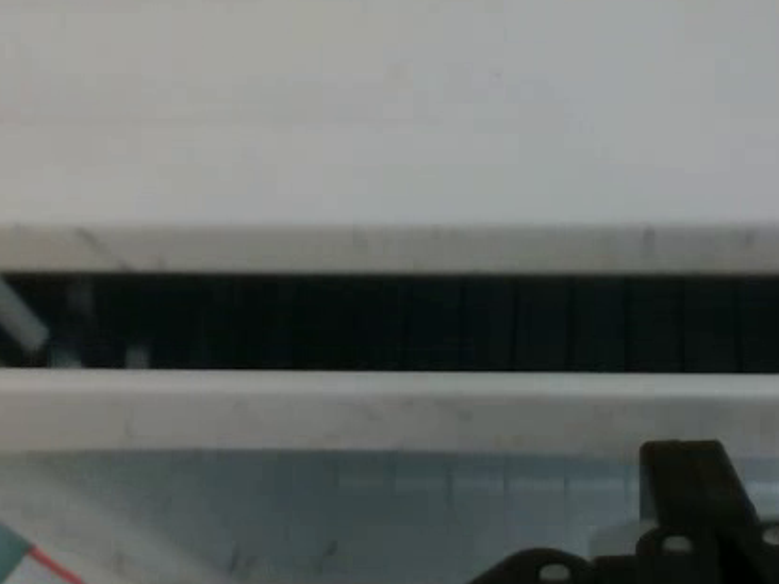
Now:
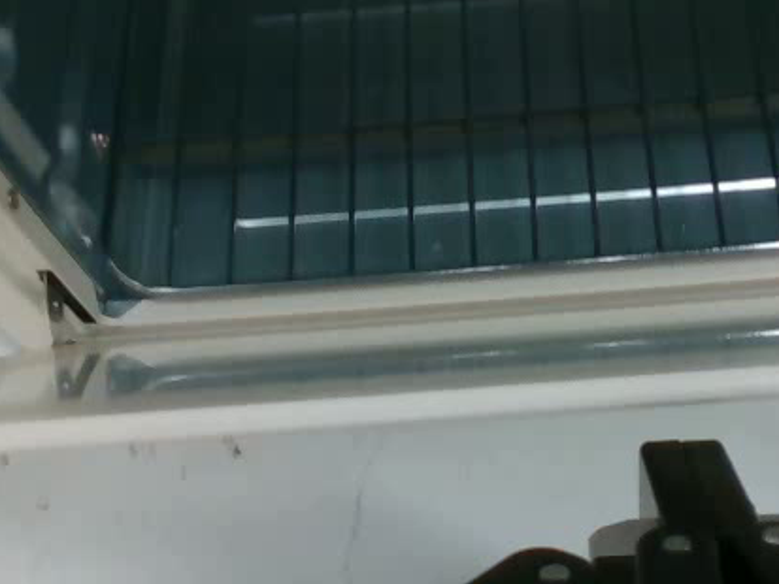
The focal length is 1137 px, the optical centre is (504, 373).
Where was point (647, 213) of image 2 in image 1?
hidden
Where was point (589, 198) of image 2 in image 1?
hidden
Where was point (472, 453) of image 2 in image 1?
out of view
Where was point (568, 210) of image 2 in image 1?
hidden
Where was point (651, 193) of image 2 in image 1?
hidden
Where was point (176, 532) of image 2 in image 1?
out of view
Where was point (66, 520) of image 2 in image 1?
out of view
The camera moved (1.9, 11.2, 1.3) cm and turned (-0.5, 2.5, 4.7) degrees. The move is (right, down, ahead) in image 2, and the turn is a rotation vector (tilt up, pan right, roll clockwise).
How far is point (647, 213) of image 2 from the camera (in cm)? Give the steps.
Match in image 1: hidden, so can't triangulate
Estimated depth ≈ 44.4 cm
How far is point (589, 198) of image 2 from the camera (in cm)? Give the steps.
Match in image 1: hidden, so can't triangulate
Estimated depth ≈ 44.9 cm
